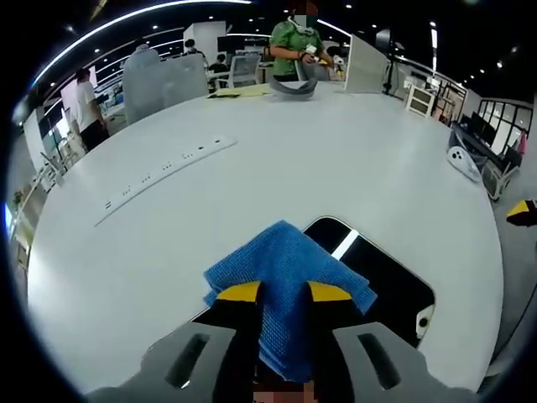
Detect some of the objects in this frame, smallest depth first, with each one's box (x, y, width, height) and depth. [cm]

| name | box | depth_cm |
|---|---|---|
| black smartphone | [305, 217, 130, 130] | 11.1 |
| white power strip | [95, 135, 142, 92] | 21.4 |
| gray curved object | [268, 77, 50, 23] | 52.5 |
| gray office chair | [161, 54, 48, 53] | 63.3 |
| yellow paper | [216, 84, 55, 13] | 69.7 |
| gray office chair | [295, 60, 36, 21] | 109.6 |
| gray office chair | [216, 55, 45, 33] | 198.1 |

